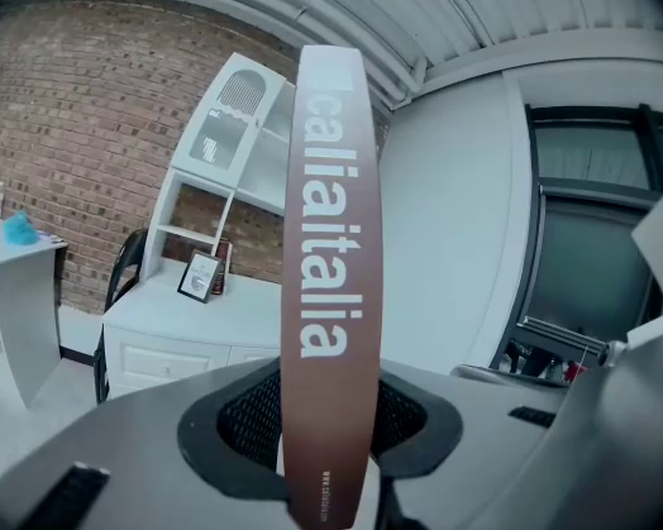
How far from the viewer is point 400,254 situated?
4.100 ft

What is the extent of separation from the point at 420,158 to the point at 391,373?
1574 millimetres

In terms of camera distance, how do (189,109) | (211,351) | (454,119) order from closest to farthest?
(211,351), (189,109), (454,119)

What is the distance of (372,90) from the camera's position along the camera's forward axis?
1.246m

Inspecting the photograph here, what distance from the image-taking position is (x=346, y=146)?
8.0cm

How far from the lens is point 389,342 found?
115.4 cm

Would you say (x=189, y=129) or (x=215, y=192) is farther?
(x=215, y=192)

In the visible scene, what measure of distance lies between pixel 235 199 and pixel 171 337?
0.870 m

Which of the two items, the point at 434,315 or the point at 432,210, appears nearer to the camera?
the point at 434,315

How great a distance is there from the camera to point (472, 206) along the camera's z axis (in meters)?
0.927

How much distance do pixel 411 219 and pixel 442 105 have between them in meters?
1.010

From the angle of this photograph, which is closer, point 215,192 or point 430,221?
point 215,192

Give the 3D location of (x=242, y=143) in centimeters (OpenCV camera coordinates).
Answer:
(-39.4, -55.1, 71.8)

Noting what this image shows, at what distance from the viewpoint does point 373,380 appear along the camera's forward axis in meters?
0.073

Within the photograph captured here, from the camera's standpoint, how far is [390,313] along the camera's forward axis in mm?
1204

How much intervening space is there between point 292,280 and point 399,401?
0.216 feet

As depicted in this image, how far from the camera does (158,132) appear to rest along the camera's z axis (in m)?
0.692

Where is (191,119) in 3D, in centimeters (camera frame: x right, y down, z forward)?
(-58.4, -62.5, 56.9)

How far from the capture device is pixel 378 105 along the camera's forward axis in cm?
146.2

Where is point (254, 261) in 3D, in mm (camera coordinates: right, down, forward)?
(-496, -24, 1181)

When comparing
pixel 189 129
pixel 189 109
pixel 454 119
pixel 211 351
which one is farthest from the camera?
pixel 454 119

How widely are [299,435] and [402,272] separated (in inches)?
48.51

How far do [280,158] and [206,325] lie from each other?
97.7cm
